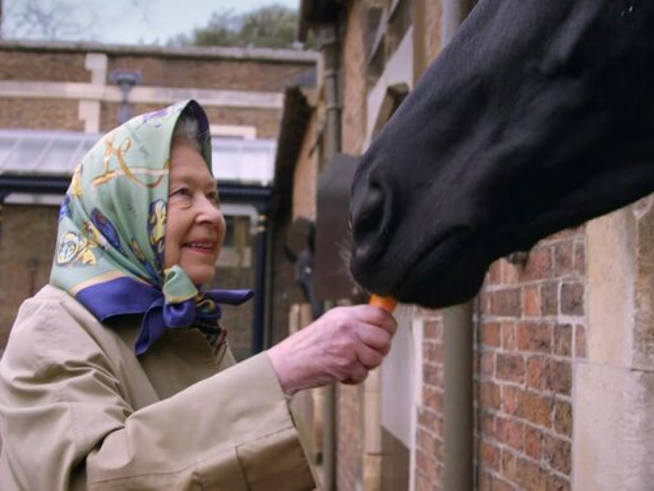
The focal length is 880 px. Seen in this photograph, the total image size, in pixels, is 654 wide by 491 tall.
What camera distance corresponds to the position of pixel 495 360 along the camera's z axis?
277cm

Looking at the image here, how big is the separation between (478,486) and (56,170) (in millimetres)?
13355

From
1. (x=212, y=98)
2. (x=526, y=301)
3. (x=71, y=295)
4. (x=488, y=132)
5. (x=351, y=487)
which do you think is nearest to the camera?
(x=488, y=132)

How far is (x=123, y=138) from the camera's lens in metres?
1.81

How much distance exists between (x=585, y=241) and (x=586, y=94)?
96cm

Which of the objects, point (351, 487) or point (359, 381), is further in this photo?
point (351, 487)

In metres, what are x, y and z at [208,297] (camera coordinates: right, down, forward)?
(-0.25, 0.11, 1.88)

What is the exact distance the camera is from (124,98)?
23150mm

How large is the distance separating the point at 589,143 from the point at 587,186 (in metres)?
0.08

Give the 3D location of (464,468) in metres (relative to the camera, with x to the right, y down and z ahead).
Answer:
(0.44, 0.70, 2.80)

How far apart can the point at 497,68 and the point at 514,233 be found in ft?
0.84

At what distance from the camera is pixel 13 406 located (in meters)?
1.51

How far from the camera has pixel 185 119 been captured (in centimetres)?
190

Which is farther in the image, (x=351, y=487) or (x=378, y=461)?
(x=351, y=487)

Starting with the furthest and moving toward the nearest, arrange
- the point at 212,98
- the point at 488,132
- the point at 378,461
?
the point at 212,98, the point at 378,461, the point at 488,132

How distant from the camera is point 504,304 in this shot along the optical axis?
2.72 metres

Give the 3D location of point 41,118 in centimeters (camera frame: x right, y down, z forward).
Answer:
(-756, -336, 2288)

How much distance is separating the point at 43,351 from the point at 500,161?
2.78 ft

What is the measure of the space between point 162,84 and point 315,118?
1540cm

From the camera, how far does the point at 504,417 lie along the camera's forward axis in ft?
8.66

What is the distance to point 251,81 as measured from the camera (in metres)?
23.5

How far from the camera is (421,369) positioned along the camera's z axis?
3677 millimetres

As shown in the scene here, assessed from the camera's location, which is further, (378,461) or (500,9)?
(378,461)
